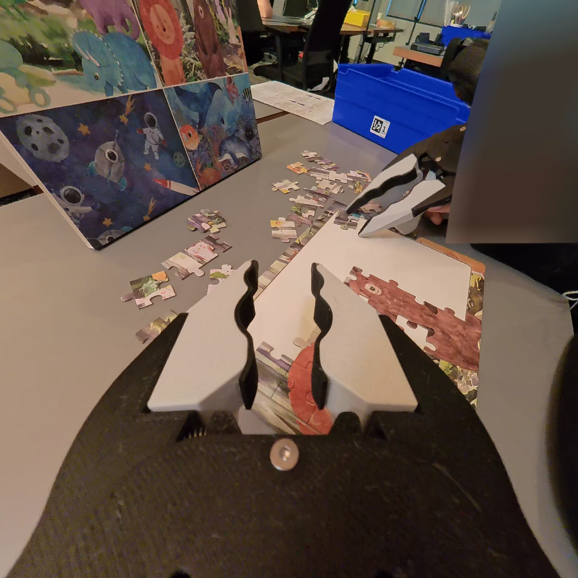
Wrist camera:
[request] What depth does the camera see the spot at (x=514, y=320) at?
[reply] 10.2 inches
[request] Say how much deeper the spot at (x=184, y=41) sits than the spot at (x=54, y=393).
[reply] 4.0 inches
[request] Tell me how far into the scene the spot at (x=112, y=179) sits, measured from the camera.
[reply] 9.4 inches
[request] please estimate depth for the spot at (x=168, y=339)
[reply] 3.3 inches
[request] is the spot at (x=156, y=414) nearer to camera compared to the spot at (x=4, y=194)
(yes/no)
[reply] yes
